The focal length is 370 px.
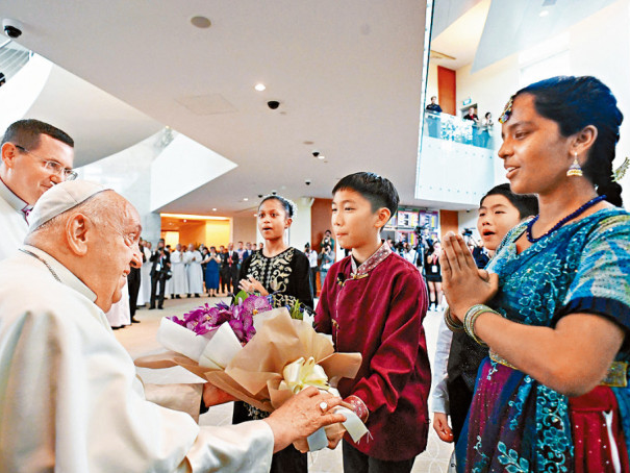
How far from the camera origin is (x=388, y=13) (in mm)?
3231

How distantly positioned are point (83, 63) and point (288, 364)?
14.7 ft

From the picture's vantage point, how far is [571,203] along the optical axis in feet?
2.57

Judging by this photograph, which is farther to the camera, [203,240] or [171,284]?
[203,240]

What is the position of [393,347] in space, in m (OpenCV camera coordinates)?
(0.25, 0.36, 1.20)

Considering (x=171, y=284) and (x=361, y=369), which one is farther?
(x=171, y=284)

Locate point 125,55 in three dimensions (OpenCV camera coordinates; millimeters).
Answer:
(-2019, -1924, 3896)

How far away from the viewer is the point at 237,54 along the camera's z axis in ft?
12.9

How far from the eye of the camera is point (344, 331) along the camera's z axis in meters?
1.37

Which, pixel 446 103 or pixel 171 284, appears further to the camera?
pixel 446 103

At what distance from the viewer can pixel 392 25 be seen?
11.2 feet

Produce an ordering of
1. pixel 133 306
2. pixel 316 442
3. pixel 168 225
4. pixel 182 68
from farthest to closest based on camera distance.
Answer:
pixel 168 225 > pixel 133 306 > pixel 182 68 > pixel 316 442

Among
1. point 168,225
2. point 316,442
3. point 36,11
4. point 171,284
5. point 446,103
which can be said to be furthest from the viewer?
point 168,225

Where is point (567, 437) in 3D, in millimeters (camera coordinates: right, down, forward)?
(473, 376, 695)

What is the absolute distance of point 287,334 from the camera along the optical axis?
1003 millimetres

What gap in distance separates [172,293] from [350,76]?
1079cm

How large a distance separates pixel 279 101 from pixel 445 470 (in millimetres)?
4640

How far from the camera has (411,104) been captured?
17.3 ft

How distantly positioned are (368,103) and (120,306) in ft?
17.1

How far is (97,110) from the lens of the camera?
6.95 m

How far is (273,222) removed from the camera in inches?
99.6

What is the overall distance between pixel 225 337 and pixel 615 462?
34.2 inches

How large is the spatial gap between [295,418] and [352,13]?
11.0ft
